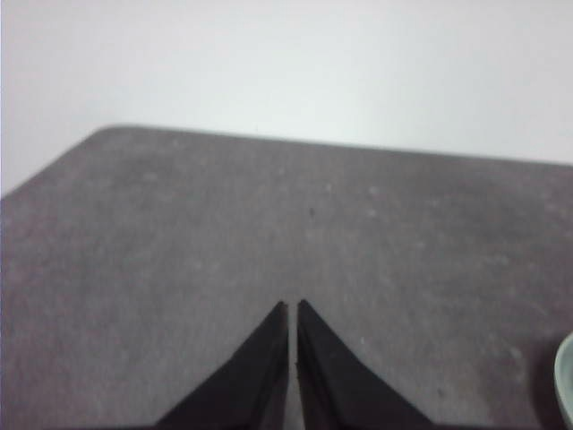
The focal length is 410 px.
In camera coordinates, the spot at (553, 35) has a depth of 65.1 centimeters.
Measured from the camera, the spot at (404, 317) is 33.6 centimeters away.
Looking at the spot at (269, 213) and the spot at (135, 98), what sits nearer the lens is the spot at (269, 213).
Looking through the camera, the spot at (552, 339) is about 33.2 centimeters away.
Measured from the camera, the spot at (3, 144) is 70.1 centimeters away.
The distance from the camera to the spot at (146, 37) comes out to 63.5 centimeters.
